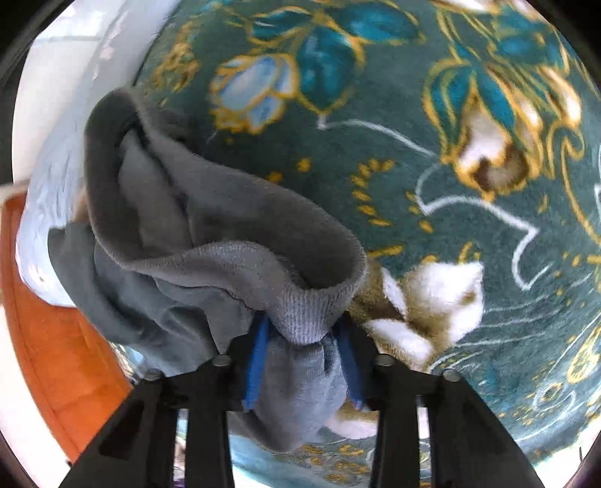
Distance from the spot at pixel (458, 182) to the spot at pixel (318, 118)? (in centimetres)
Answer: 7.4 centimetres
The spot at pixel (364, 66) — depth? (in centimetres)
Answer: 8.3 centimetres
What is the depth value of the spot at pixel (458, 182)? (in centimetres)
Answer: 7.8 centimetres
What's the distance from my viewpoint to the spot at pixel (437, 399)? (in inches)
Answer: 2.4 inches
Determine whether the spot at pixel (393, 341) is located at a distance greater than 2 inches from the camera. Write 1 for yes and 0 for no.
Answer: 1
